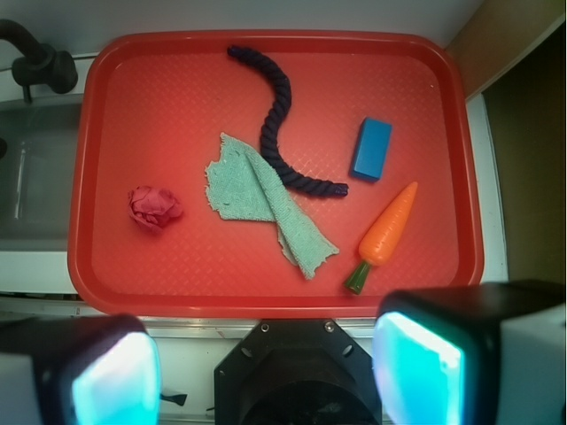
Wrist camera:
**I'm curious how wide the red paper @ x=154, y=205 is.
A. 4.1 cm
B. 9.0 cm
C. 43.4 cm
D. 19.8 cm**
A. 4.1 cm

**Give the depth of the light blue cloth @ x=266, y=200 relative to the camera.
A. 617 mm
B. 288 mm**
B. 288 mm

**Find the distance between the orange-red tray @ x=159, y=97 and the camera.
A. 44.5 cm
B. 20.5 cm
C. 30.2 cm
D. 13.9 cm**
C. 30.2 cm

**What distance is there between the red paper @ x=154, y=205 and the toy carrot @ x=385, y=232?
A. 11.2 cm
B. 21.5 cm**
B. 21.5 cm

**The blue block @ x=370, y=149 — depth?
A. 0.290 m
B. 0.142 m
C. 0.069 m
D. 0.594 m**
A. 0.290 m

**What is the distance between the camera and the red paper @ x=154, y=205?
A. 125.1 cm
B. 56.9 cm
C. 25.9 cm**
C. 25.9 cm

